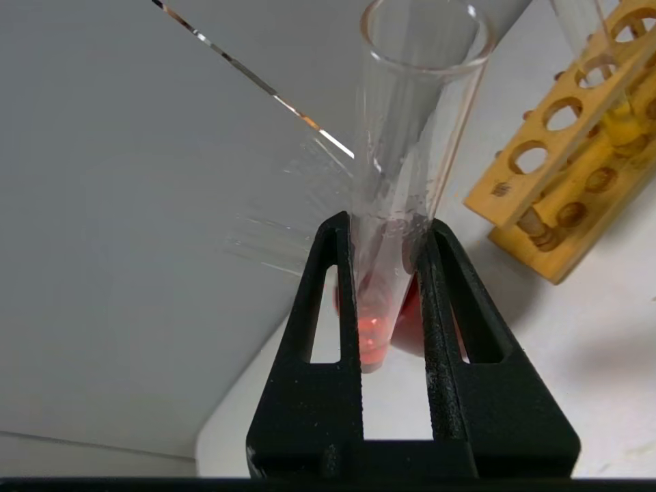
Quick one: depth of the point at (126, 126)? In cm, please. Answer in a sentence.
The range from the camera to the point at (126, 126) is 36 centimetres.
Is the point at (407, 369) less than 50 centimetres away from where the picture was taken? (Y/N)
Y
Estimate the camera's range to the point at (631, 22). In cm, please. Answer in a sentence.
The estimated depth of the point at (631, 22) from the camera is 23 centimetres.
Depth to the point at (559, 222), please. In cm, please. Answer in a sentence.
The point at (559, 222) is at a depth of 29 centimetres.
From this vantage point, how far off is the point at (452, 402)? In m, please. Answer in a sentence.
From the lens, the point at (452, 402) is about 0.07 metres away.
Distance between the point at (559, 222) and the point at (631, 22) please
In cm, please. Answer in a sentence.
As the crow flies, the point at (559, 222) to the point at (631, 22) is 12 centimetres.
